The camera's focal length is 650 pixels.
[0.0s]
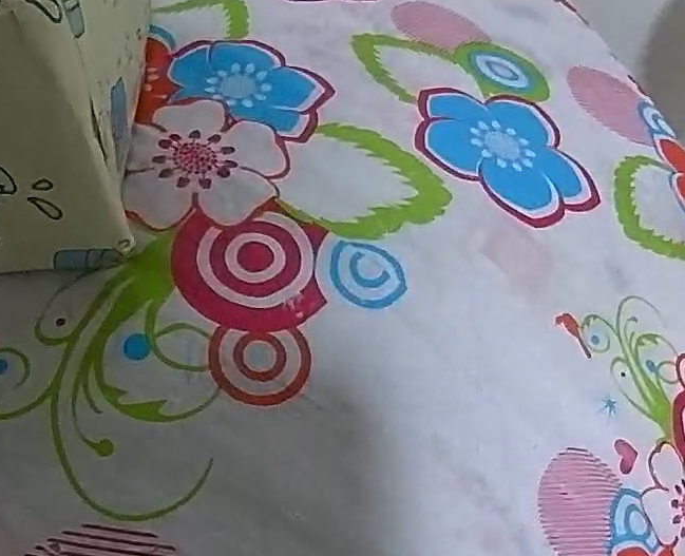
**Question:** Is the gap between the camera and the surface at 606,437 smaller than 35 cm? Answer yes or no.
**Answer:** yes

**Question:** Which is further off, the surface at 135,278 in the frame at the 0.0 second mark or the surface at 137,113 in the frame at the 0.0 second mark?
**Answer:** the surface at 137,113 in the frame at the 0.0 second mark

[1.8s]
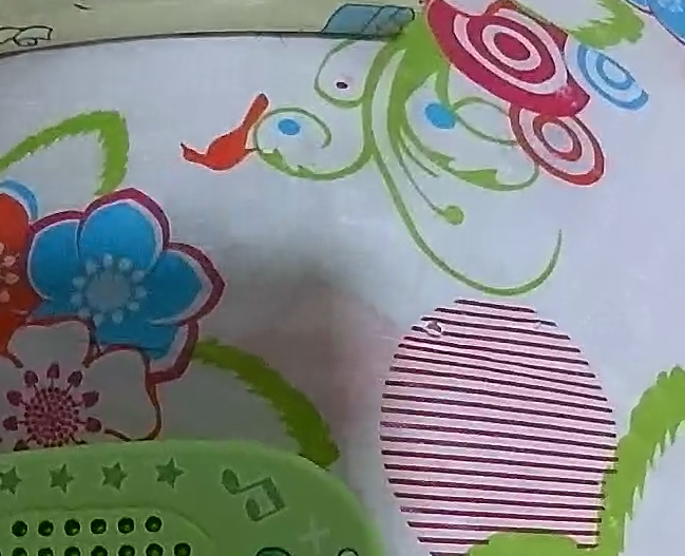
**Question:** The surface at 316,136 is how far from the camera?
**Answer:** 15.8 cm

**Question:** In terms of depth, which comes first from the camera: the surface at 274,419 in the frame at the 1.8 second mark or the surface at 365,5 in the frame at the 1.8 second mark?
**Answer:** the surface at 274,419 in the frame at the 1.8 second mark

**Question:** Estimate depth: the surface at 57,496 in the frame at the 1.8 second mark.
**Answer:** 9.8 cm

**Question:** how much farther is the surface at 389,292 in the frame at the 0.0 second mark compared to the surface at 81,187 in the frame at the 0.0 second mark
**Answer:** 4.8 cm

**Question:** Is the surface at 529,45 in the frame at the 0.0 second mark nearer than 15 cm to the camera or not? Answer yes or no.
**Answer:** no

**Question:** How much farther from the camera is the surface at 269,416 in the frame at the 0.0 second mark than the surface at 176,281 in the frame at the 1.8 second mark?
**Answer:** 4.5 cm

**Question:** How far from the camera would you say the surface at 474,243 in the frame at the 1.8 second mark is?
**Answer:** 15.3 cm

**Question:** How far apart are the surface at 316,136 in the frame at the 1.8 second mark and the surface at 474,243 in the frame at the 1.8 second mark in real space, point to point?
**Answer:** 4.5 cm

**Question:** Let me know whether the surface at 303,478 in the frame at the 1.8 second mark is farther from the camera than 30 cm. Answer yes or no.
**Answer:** no

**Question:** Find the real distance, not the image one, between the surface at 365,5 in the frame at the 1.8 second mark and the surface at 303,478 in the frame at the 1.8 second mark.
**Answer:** 12.2 cm

